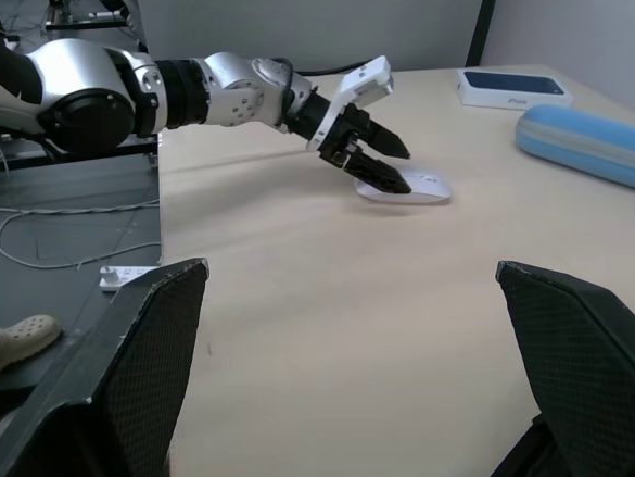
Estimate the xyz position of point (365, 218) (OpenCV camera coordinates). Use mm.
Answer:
(47, -19, 420)

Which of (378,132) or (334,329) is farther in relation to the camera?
(378,132)

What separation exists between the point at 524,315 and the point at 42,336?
4.267ft

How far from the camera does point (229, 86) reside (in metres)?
0.372

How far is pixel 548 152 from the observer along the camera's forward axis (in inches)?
21.24

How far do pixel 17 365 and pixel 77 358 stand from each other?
4.257ft

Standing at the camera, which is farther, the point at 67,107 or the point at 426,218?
the point at 426,218

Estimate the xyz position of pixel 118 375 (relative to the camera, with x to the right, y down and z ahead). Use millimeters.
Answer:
(-28, 20, 60)

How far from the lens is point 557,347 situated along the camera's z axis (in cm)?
7.9

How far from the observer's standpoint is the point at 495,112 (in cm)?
65.2

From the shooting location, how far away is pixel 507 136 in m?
0.587

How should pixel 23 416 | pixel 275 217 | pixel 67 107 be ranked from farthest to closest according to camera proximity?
pixel 275 217 → pixel 67 107 → pixel 23 416

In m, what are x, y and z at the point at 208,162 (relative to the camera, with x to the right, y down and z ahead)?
(-0.122, -0.084, 0.475)

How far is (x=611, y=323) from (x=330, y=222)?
34.8 centimetres

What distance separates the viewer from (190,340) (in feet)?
0.292

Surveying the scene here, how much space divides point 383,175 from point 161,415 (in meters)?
0.386

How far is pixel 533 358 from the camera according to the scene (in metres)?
0.089

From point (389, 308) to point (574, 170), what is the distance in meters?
0.360

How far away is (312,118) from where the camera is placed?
0.420 m

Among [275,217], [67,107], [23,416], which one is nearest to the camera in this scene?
[23,416]

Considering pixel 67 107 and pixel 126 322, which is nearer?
pixel 126 322

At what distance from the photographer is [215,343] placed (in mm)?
295

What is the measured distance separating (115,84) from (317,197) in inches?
8.31
